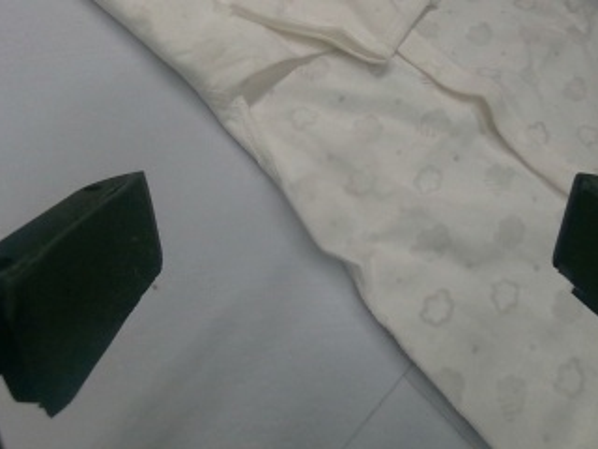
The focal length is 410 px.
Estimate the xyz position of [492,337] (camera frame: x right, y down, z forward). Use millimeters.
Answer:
(84, 49, 170)

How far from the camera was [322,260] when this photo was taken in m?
0.179

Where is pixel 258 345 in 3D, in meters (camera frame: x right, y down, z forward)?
(-0.016, 0.048, 0.163)

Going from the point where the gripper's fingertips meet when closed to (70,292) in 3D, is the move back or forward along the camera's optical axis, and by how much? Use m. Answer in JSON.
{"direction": "back", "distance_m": 0.042}

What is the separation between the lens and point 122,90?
0.651 feet

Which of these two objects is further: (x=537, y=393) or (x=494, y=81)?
(x=494, y=81)

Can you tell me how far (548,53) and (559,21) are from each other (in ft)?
0.108

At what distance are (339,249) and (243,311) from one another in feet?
0.155

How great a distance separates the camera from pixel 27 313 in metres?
0.057

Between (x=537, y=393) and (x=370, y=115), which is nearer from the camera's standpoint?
(x=537, y=393)

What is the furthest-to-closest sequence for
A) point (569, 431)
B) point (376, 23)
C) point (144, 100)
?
point (376, 23)
point (144, 100)
point (569, 431)

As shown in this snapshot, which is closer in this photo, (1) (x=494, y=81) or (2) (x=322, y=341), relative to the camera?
(2) (x=322, y=341)

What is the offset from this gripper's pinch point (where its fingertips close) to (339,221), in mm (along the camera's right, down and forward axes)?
(5, 3, 74)

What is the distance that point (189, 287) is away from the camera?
0.554 feet

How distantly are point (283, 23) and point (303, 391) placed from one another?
17.9cm

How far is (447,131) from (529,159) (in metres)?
0.047

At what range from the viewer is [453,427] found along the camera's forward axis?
0.159 metres

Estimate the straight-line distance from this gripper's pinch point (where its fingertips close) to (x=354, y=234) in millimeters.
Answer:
73

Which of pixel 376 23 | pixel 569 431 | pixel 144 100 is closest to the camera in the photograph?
pixel 569 431

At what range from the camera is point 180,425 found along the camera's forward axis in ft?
0.492

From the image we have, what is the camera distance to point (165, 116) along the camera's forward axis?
19.6 centimetres

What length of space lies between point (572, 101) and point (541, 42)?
45 millimetres

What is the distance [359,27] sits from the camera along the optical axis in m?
0.223

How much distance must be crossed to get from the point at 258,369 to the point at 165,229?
0.070 m

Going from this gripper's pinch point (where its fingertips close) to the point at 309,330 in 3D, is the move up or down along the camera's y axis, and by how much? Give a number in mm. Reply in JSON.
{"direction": "down", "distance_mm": 48}

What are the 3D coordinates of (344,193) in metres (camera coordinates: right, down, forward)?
(0.021, -0.014, 0.187)

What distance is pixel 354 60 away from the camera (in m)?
0.216
